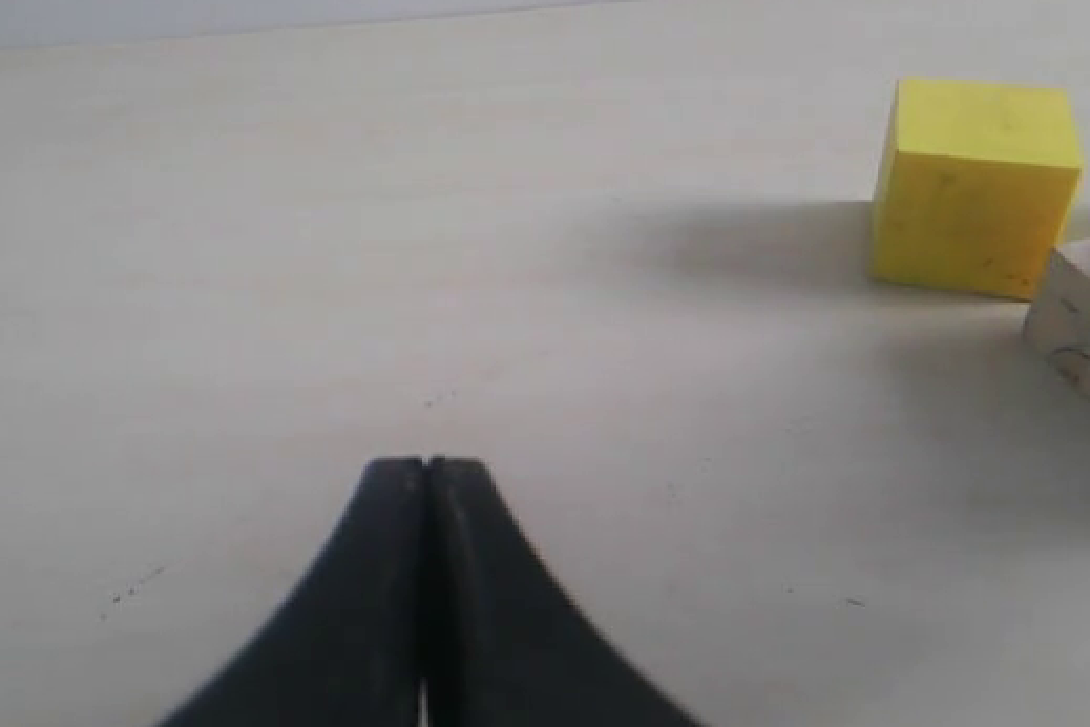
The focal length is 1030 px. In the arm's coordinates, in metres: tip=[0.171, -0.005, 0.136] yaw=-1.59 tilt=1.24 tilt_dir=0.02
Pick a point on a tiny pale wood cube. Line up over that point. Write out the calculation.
Tiny pale wood cube: at (1065, 312)
Going straight down, the gripper lands: below the picture
Error right in the picture ≈ 0.201 m
Error up in the picture ≈ 0.192 m
Picture right, in the arm's axes = (cos(yaw), sin(yaw)) = (cos(-1.59), sin(-1.59)) = (-0.019, -1.000)
Picture up, in the arm's axes = (-sin(yaw), cos(yaw)) = (1.000, -0.019)
Move = error right × picture right + error up × picture up = 0.201 × (-0.019, -1.000) + 0.192 × (1.000, -0.019) = (0.188, -0.205) m
New position = tip + move = (0.171, -0.005) + (0.188, -0.205) = (0.359, -0.210) m
Distance to move = √(0.188² + (-0.205)²) = 0.278 m
Lined up to begin with (within 0.02 m)? 0.278 ≥ 0.02, so no
